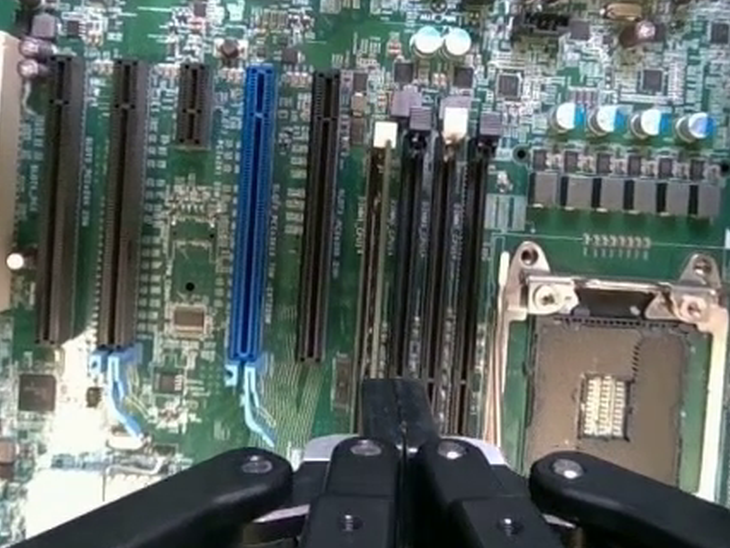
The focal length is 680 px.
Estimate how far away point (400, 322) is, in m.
0.211
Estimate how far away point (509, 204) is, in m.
0.213
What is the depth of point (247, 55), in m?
0.212
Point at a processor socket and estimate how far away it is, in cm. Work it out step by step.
Location: (612, 382)
Opposite edges: (527, 365), (725, 376)
Size in the image = √((725 − 527)² + (376 − 365)²) = 198 px
Actual size ≈ 6.5 cm
Depth = focal length × actual size / size in the image = 680 × 6.5 / 198 = 22.3 cm
